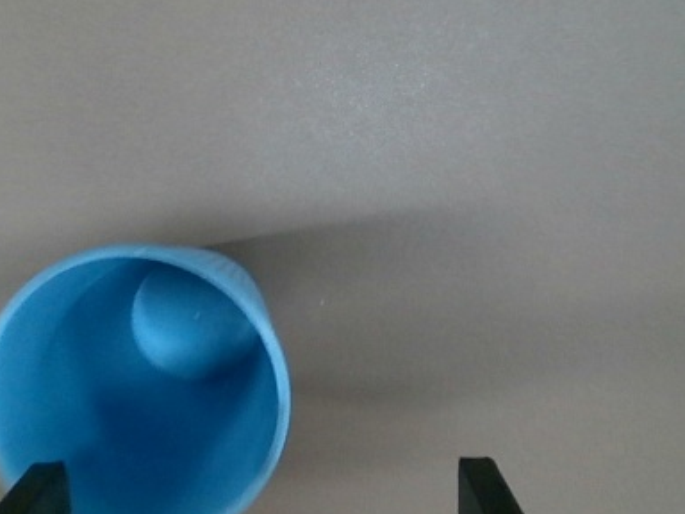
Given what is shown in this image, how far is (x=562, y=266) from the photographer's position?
0.290 metres

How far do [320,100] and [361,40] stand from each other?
0.029m

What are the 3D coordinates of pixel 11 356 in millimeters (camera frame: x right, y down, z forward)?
(-98, 29, 201)

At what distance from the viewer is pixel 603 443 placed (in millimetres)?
301

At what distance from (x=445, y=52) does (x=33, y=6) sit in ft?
0.544

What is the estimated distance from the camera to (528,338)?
0.963 ft

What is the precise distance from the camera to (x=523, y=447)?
30.0 centimetres

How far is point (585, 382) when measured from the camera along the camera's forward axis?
0.975ft

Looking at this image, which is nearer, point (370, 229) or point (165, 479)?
point (165, 479)

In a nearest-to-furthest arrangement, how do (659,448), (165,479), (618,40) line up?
(165,479)
(618,40)
(659,448)

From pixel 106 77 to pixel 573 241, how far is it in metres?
0.202

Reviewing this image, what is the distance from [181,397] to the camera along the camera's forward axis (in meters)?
0.275

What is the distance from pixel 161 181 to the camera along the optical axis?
27.7 centimetres

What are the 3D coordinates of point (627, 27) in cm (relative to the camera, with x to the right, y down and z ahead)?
(11.4, -9.2, 27.7)

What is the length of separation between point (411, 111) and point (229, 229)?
88mm

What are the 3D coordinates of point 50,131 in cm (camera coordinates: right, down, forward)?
(-11.8, -5.1, 27.2)

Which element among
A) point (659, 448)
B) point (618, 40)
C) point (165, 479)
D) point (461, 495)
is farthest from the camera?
point (659, 448)

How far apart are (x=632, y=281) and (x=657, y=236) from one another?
2.1 cm

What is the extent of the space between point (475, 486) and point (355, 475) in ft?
0.552

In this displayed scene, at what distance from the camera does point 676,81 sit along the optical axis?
11.05 inches

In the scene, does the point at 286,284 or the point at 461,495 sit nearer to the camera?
the point at 461,495

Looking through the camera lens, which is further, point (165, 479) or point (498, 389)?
point (498, 389)

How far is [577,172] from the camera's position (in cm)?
28.4
